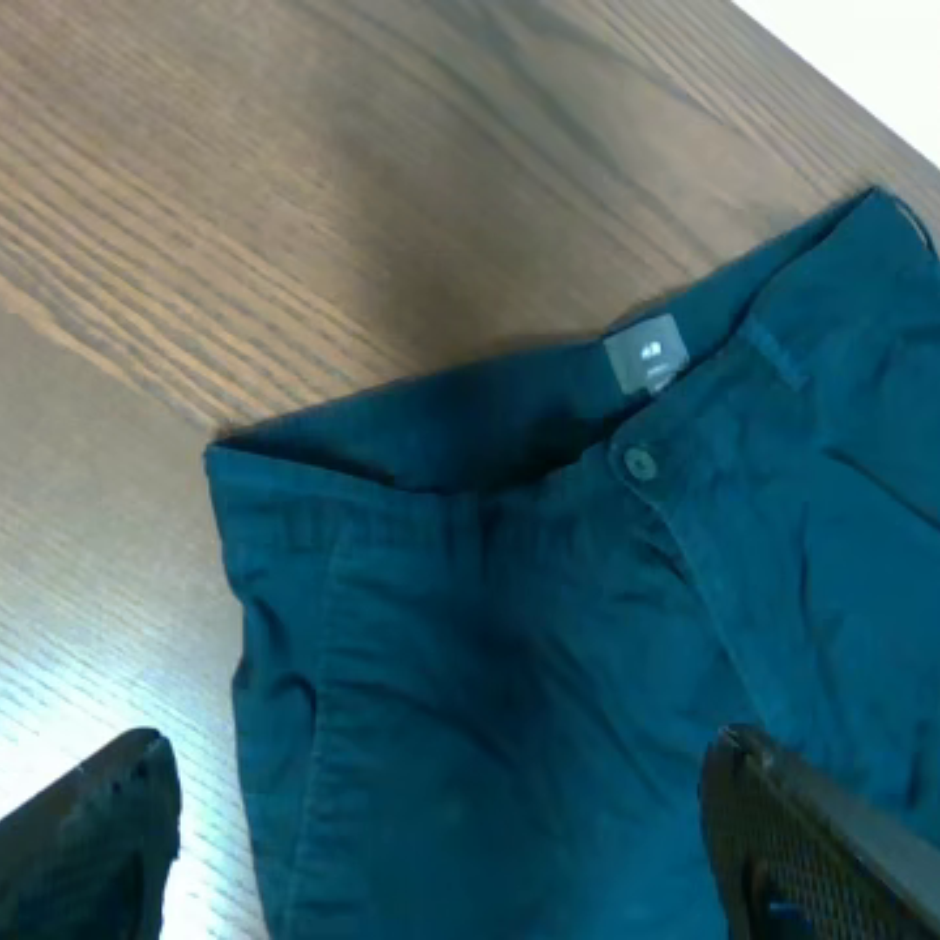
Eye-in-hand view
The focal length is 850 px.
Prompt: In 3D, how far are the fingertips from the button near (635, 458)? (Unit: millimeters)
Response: Distance from the claw tips to the button near (635, 458) is estimated at 330 mm.

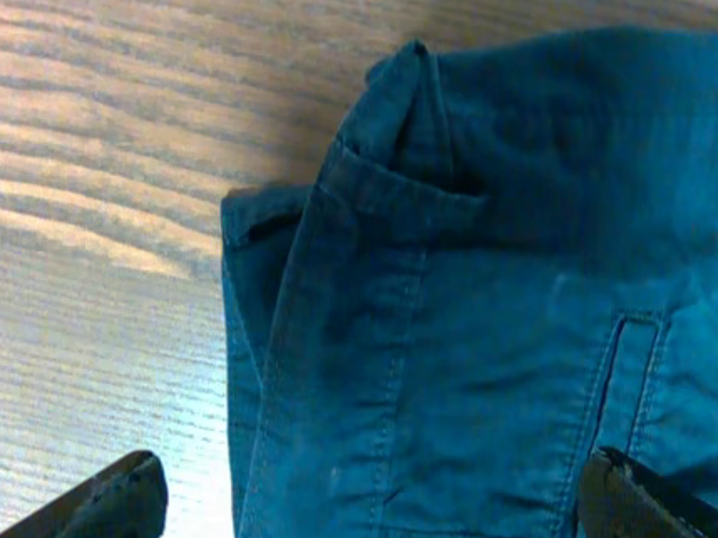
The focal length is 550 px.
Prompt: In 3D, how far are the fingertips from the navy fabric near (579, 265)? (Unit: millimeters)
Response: Distance from the claw tips to the navy fabric near (579, 265) is estimated at 101 mm.

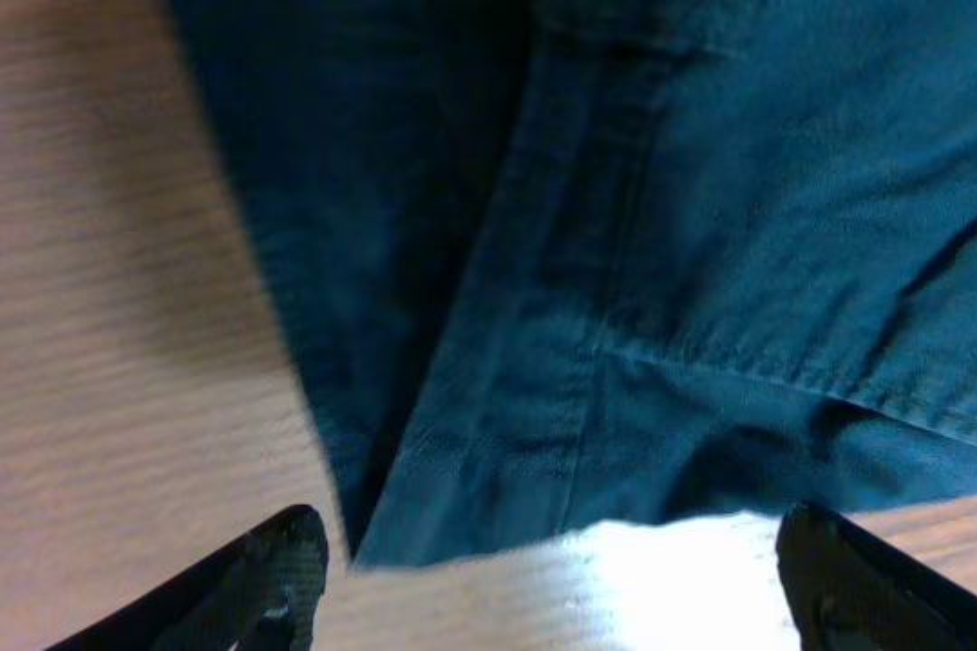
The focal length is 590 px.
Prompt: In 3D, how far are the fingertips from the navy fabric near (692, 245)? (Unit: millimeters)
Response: Distance from the claw tips to the navy fabric near (692, 245) is estimated at 65 mm.

